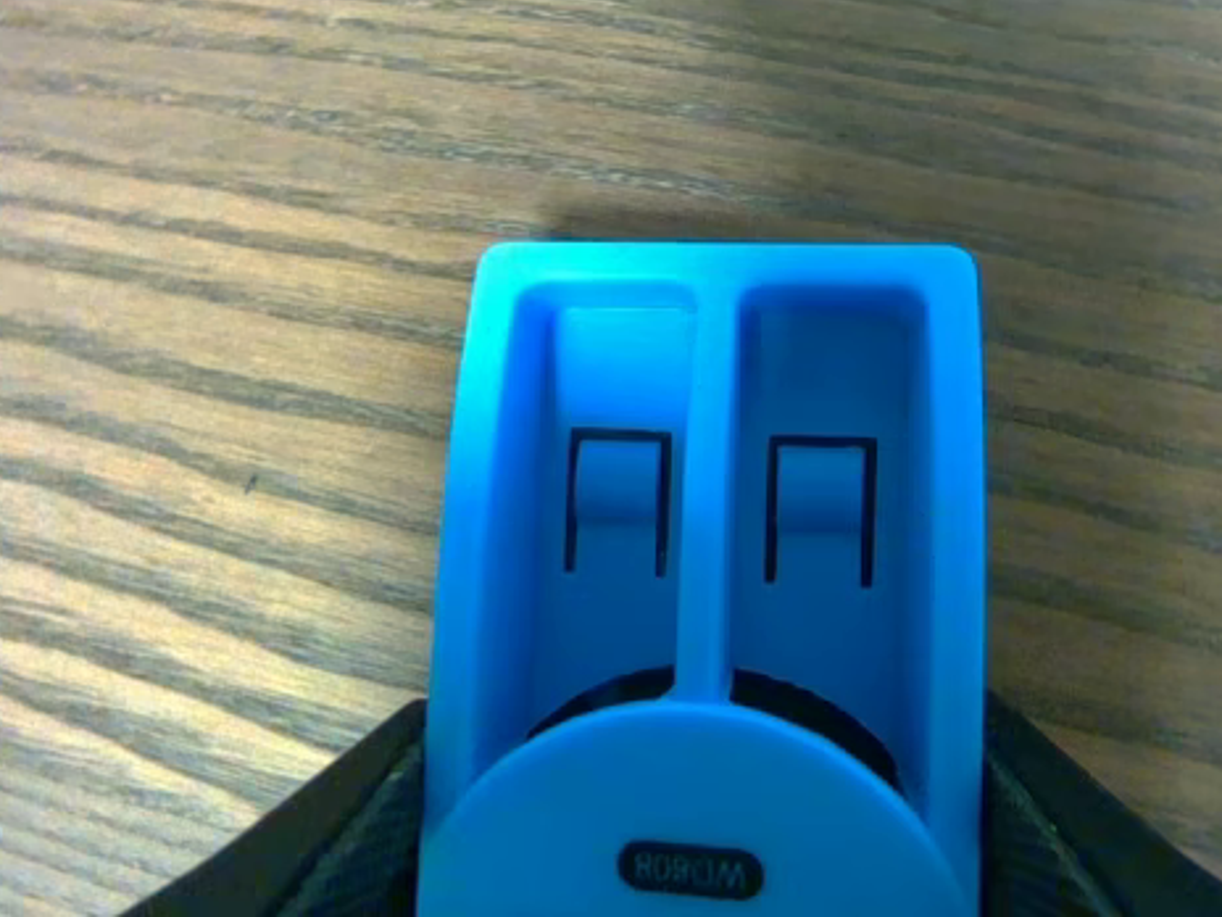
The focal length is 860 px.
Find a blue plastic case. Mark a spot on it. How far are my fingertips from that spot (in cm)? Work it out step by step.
Where the fingertips would meet: pixel (675, 748), depth ~ 9.5 cm
Blue plastic case: pixel (704, 733), depth ~ 7.0 cm
Ahead = object depth - fingertip depth = 7.0 - 9.5 = -2.5 cm
Right of the fingertips ~ 0.3 cm
Down from the fingertips ~ -1.0 cm
Straight-line distance = sqrt(ahead**2 + right**2 + down**2) = sqrt((-2.5)**2 + 0.3**2 + (-1.0)**2) = 2.7 cm
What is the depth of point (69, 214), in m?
0.12
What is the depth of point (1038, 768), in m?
0.07
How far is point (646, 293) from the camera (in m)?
0.09
